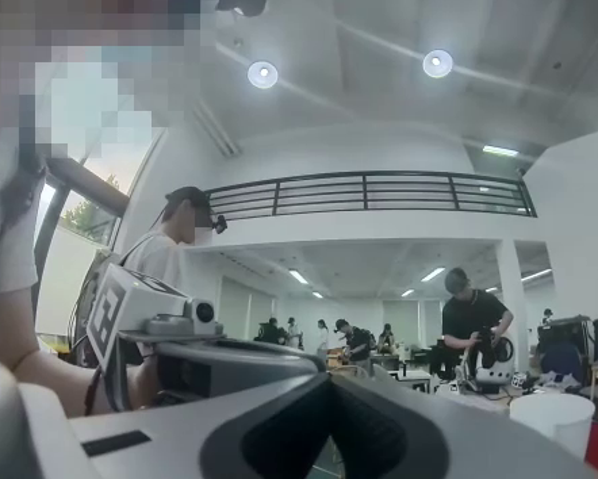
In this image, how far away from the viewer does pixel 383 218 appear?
9.272ft

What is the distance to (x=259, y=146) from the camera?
4.376 m

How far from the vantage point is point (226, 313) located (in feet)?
14.452

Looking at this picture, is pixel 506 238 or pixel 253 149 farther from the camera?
pixel 253 149

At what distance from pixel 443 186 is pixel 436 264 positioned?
5.878ft

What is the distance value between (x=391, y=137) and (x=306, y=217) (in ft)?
7.871

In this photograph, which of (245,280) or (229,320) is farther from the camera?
(245,280)

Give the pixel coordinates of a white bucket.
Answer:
[549,420]

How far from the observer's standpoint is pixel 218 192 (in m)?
4.102

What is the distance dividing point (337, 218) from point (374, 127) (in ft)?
7.641

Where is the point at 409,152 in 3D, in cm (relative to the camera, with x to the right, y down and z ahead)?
(195.9, -169.9, 340.3)

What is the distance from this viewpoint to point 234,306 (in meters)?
4.710

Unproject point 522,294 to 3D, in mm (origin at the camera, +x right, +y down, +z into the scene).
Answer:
(3092, 627, 1760)

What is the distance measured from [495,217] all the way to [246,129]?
4.973 metres

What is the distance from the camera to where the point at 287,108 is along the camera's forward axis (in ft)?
13.074

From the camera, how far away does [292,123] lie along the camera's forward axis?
4232mm

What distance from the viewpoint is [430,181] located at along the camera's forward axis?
3018mm
